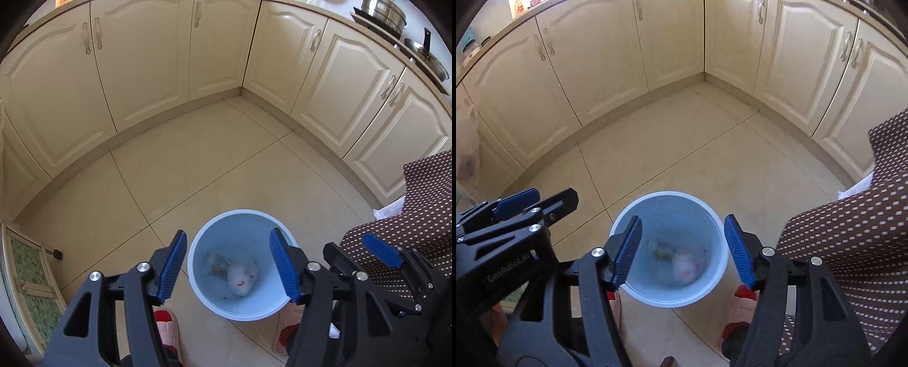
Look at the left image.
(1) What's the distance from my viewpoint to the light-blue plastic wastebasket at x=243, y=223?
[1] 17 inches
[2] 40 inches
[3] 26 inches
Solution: [1]
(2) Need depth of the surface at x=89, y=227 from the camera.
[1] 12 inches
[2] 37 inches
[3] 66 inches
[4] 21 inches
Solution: [4]
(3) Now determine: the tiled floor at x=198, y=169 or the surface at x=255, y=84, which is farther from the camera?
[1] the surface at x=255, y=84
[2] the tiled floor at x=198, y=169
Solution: [1]
